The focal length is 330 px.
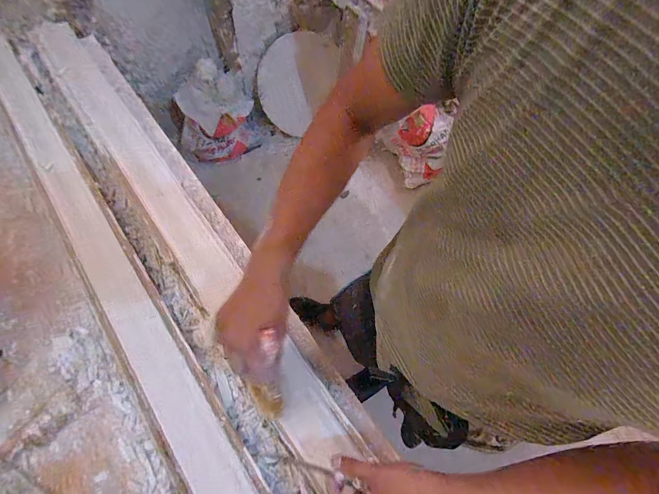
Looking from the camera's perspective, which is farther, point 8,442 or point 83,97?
point 83,97

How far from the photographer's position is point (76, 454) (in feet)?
1.68

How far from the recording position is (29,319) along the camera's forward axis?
60.4cm

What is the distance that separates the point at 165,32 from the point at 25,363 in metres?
1.40

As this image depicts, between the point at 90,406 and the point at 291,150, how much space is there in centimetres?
159.5

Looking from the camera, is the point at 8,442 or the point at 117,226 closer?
the point at 8,442

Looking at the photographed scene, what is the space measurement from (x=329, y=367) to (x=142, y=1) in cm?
152.1

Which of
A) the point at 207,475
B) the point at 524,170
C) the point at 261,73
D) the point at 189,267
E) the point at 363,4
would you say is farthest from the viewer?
the point at 261,73

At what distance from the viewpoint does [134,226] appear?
0.67 meters

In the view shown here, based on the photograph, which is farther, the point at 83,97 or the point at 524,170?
the point at 83,97

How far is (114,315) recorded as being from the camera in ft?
1.77

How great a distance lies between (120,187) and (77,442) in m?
0.48

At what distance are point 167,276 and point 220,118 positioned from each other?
1.25 meters

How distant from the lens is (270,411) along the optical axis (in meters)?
0.47

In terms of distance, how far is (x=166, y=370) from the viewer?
53.0 cm

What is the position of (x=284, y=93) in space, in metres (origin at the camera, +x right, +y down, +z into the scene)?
(-0.237, -0.816, 1.762)

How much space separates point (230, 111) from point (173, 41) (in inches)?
13.95

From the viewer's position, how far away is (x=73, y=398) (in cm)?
53.7

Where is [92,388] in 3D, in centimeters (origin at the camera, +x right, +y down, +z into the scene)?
(-39.0, 23.4, 54.6)

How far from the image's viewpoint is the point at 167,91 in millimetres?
1572

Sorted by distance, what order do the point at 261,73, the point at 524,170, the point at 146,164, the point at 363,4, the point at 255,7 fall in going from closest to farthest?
the point at 524,170
the point at 146,164
the point at 363,4
the point at 255,7
the point at 261,73

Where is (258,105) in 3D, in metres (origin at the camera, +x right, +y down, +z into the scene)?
(-0.368, -0.728, 1.714)

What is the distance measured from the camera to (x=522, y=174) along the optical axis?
0.987 feet
